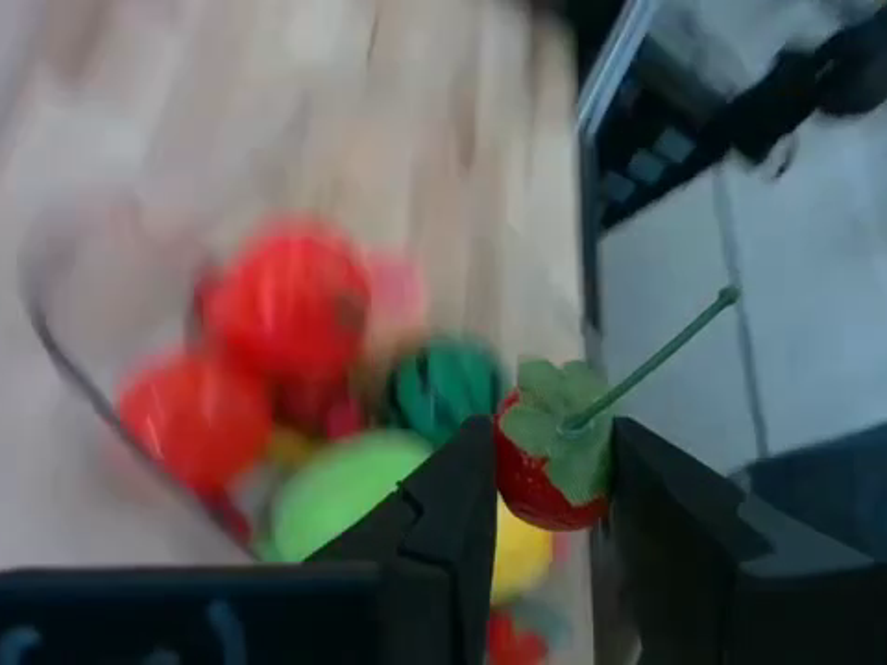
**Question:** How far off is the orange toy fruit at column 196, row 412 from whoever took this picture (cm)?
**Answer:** 20.3 cm from the camera.

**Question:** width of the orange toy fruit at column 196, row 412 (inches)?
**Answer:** Close to 1.9 in.

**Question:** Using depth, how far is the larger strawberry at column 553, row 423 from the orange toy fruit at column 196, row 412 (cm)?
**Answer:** My estimate is 15.2 cm.

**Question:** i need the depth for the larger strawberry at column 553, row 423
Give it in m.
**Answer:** The camera is 0.101 m from the larger strawberry at column 553, row 423.

